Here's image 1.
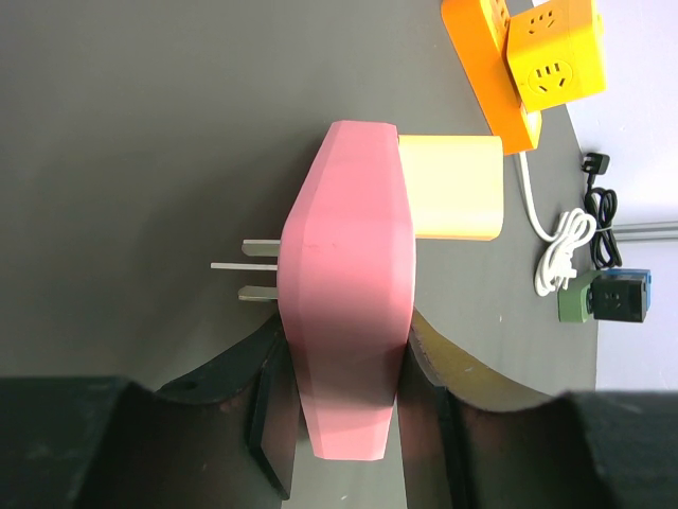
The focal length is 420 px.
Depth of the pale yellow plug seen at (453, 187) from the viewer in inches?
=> 6.5 inches
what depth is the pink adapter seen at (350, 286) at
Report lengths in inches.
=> 3.7 inches
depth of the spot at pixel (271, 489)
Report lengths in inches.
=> 3.5 inches
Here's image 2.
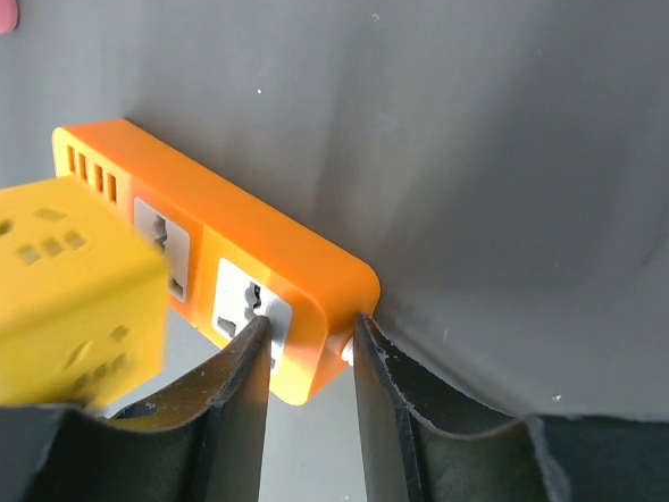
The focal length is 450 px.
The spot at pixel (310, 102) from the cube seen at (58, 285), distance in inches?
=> 3.7 inches
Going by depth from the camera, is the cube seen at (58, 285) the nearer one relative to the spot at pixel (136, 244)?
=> Yes
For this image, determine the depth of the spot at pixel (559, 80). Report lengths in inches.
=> 4.2 inches
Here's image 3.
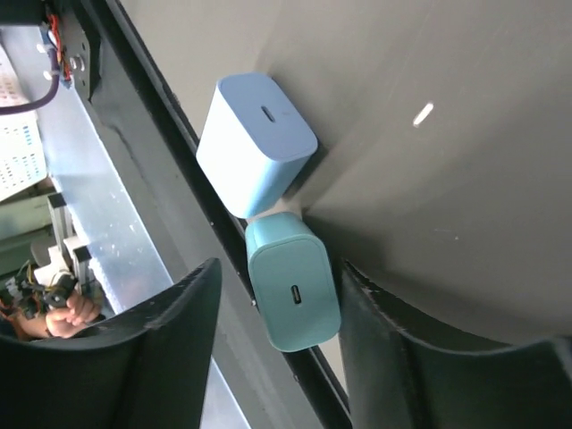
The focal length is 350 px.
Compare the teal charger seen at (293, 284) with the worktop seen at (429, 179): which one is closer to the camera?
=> The worktop
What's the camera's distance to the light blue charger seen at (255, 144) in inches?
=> 4.7 inches
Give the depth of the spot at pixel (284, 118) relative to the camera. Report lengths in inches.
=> 5.1 inches
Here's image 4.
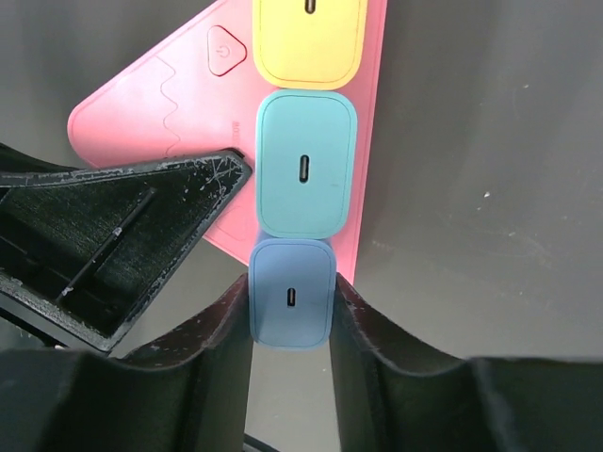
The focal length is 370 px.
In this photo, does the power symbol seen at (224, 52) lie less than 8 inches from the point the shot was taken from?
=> Yes
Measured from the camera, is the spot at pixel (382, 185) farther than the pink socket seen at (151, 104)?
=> Yes
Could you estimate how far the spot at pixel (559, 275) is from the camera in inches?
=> 6.4 inches
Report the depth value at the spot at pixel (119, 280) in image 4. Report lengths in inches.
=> 5.2 inches
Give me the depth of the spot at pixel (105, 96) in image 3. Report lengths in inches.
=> 11.6 inches
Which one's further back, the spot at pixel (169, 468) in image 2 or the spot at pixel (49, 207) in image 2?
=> The spot at pixel (49, 207) in image 2
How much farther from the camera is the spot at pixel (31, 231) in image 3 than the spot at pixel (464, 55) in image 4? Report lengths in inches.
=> 198.0 inches
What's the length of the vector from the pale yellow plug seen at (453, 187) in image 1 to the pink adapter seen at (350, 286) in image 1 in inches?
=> 3.6 inches
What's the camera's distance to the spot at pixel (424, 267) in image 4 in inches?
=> 7.2 inches
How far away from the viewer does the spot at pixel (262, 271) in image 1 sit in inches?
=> 6.9 inches
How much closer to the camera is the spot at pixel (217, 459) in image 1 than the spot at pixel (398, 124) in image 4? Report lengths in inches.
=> 4.1 inches
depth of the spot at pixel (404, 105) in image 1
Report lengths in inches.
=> 10.5 inches
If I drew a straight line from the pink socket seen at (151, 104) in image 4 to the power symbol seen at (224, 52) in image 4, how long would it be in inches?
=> 1.3 inches
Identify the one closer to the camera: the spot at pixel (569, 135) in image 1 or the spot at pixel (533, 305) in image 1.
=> The spot at pixel (533, 305) in image 1
